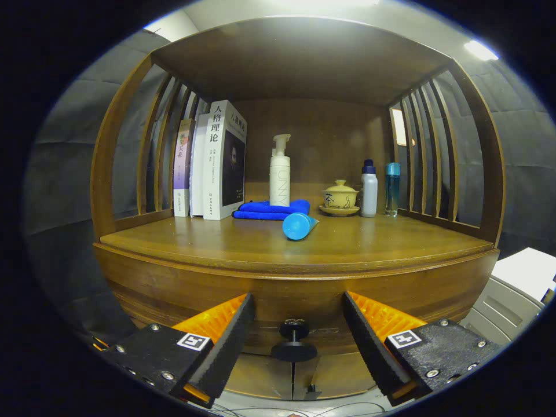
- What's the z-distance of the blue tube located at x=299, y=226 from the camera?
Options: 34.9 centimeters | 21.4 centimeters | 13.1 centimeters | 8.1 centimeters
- 21.4 centimeters
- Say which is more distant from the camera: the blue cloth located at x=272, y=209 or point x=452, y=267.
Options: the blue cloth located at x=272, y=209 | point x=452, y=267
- the blue cloth located at x=272, y=209
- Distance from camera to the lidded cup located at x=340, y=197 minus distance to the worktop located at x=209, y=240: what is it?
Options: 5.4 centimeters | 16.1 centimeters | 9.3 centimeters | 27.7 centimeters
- 16.1 centimeters
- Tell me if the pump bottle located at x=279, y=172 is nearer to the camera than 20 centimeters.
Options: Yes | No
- No
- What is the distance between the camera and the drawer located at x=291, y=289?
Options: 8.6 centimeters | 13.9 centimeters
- 13.9 centimeters
